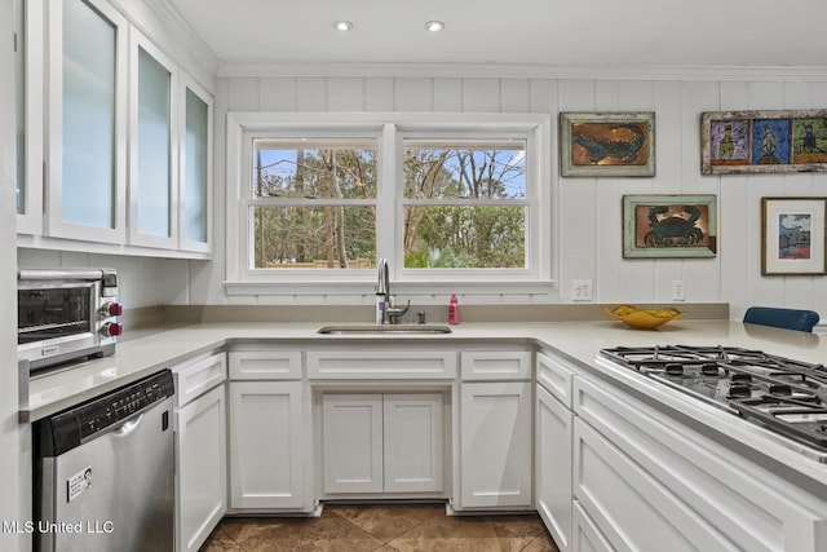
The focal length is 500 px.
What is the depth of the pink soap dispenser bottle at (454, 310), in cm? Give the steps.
Edge pixels: (453, 292), (453, 325)
Physical span ~ 17.4 cm
Span in pixels = 325 - 292 = 33 px
Distance from the camera = focal length * physical span / span in pixels = 500 * 17.4 / 33 = 263.6 cm
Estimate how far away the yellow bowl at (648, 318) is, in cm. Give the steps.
Edge pixels: (604, 309), (681, 314)
Physical span ~ 37.0 cm
Span in pixels = sqrt((681 - 604)**2 + (314 - 309)**2) = 77 px
Distance from the camera = focal length * physical span / span in pixels = 500 * 37.0 / 77 = 240.3 cm
